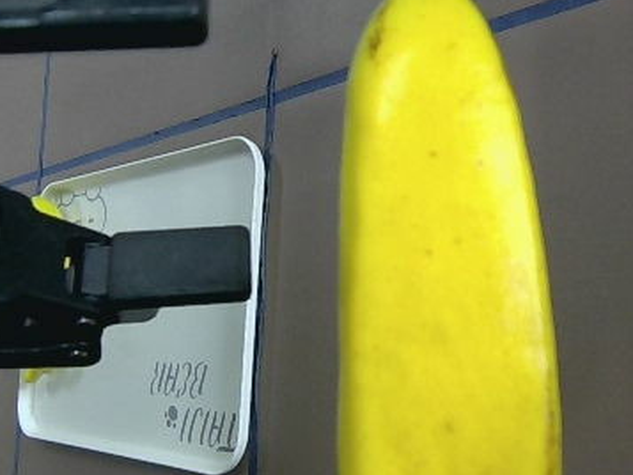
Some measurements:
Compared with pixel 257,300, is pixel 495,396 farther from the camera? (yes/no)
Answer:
No.
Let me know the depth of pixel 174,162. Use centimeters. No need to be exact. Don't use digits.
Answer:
Seventy-four centimetres.
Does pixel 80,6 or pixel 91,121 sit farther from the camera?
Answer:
Pixel 91,121.
